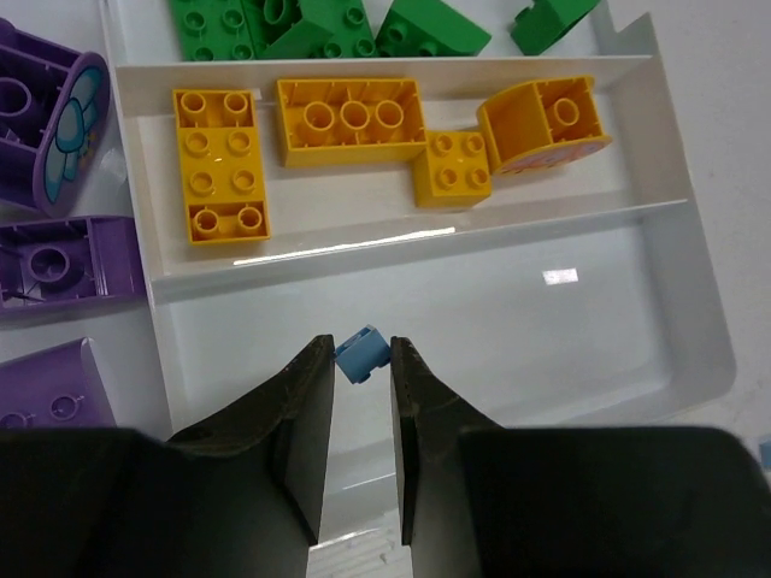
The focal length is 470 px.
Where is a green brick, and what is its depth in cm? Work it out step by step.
Location: (418, 27)
Edge pixels: (381, 28), (481, 28)
Apparent size = 481 - 381 = 100 px
Physical size: about 4.6 cm
Distance = focal length * physical size / apparent size = 470 * 4.6 / 100 = 21.6 cm
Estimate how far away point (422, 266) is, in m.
0.228
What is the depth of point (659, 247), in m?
0.264
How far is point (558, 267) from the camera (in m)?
0.252
